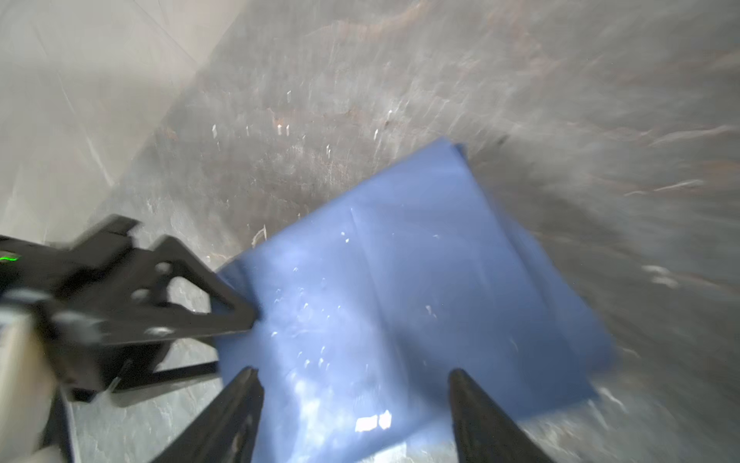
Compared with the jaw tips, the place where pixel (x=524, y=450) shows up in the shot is lower.
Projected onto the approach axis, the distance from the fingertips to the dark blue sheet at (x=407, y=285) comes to 5.4cm.
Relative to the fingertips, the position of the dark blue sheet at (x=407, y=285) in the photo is higher.
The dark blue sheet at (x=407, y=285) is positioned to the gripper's right.
